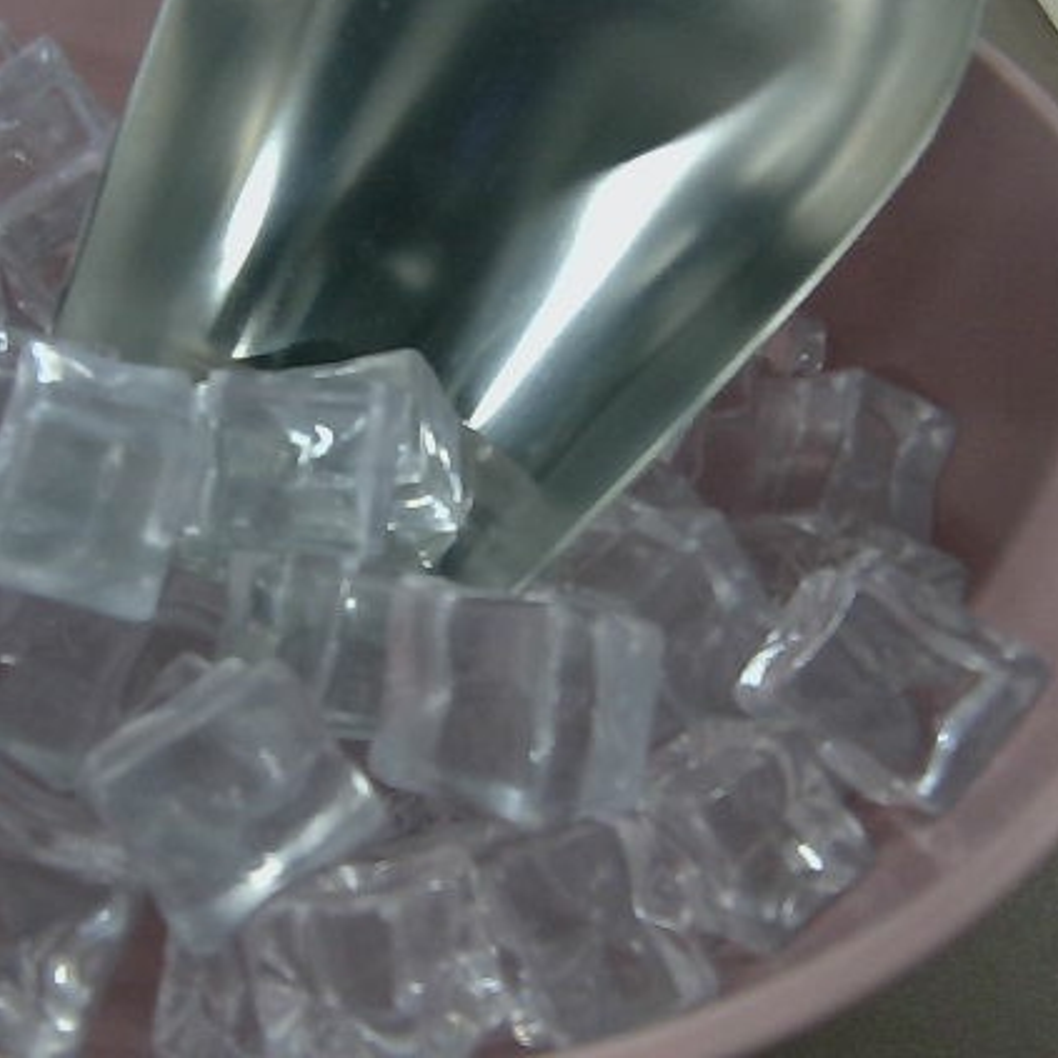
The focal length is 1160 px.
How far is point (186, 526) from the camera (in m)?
0.120
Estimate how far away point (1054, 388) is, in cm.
14.4
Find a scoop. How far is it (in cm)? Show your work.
Position in the image: (541, 121)
Edge pixels: (161, 15), (836, 259)
Size in the image = sqrt((836 - 161)^2 + (259 - 15)^2) = 718 px
Actual size ≈ 9.5 cm
Distance from the camera = focal length * actual size / size in the image = 1160 * 9.5 / 718 = 15.3 cm
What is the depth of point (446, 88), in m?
0.155
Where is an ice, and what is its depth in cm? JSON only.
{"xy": [949, 684], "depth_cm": 11.7}
